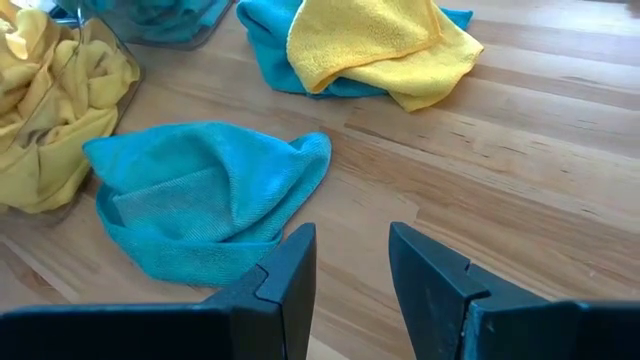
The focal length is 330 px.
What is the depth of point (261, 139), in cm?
30.6
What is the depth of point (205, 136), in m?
0.31
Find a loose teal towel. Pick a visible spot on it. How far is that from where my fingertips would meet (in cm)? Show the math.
Where the fingertips would meet: at (357, 235), depth ≈ 10.9 cm
Loose teal towel: at (200, 200), depth ≈ 29.9 cm
Ahead = object depth - fingertip depth = 29.9 - 10.9 = 19.0 cm
Right of the fingertips ≈ -12.7 cm
Down from the fingertips ≈ 0.0 cm
Distance = √(ahead² + right² + down²) = √(19.0² + (-12.7)² + 0.0²) = 22.9 cm
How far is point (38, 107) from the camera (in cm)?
33.1
